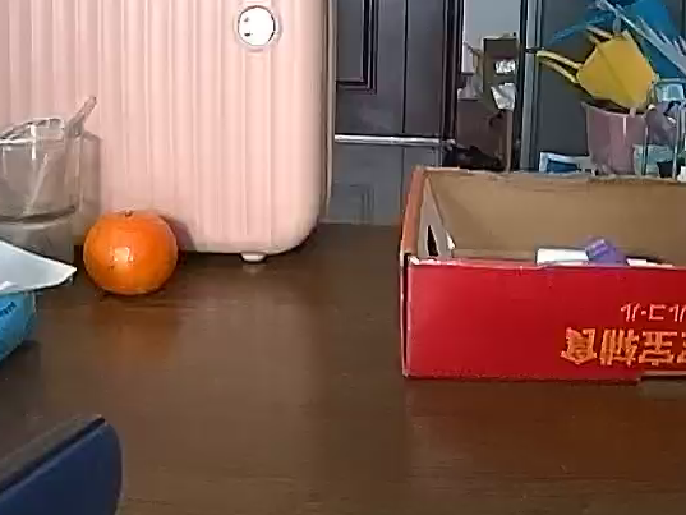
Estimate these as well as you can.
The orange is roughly 7 cm across.
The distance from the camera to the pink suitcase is 65 cm.
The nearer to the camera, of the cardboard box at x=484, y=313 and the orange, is the cardboard box.
